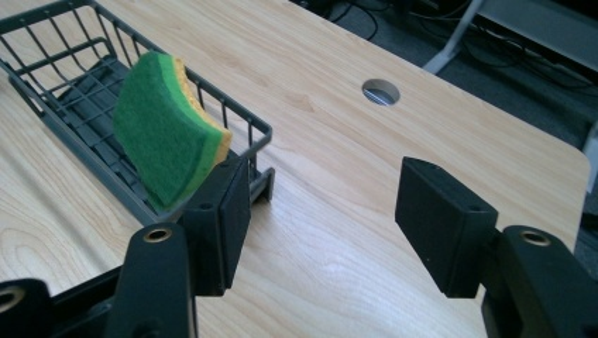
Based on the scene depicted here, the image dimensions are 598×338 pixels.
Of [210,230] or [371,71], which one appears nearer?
[210,230]

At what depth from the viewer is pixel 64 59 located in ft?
1.188

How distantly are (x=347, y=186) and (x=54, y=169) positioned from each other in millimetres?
279

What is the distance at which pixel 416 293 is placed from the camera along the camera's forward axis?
25.9 centimetres

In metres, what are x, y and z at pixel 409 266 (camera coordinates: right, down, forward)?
(0.099, 0.087, 0.271)

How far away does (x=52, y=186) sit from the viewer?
27.5cm

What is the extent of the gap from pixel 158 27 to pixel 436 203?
45.4cm

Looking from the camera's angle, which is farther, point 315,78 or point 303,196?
point 315,78

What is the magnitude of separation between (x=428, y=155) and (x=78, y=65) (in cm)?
41.8

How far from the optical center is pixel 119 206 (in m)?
0.271

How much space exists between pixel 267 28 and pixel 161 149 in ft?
1.021

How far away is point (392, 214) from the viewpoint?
297 millimetres

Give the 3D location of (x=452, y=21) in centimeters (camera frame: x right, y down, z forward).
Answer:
(89.7, -86.0, 177.8)

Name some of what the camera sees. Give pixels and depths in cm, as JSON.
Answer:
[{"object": "sponge", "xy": [165, 134], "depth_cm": 19.6}]

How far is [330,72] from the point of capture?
404 millimetres

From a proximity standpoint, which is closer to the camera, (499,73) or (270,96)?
(270,96)

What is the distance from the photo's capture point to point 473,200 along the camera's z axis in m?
0.073

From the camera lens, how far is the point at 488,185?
1.086 feet
